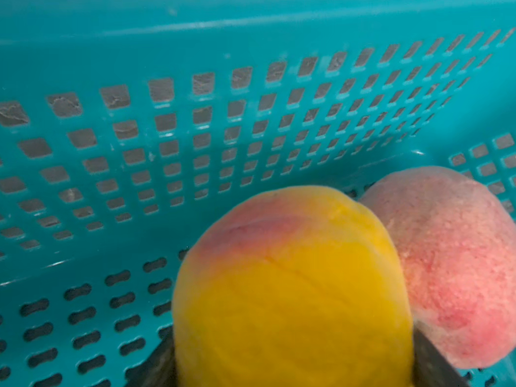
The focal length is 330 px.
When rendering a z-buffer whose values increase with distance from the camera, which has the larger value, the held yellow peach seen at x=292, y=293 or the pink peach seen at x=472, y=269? The pink peach
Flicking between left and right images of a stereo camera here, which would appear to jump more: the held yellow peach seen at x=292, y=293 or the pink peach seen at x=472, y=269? The held yellow peach
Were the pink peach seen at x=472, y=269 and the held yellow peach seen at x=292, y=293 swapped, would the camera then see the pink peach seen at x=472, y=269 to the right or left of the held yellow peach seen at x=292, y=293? Left
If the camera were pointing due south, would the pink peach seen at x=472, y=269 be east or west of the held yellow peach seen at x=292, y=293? West
